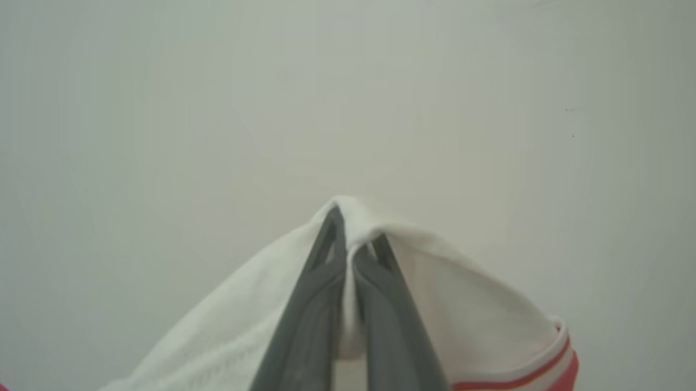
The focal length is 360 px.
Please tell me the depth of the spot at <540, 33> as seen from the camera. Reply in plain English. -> Close to 32.6 centimetres.
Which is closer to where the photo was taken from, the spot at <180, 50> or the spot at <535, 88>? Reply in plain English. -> The spot at <535, 88>, I think.
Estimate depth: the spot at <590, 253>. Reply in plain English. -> Looks like 35.1 centimetres.
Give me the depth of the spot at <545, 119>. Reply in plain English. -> Roughly 33.3 centimetres.
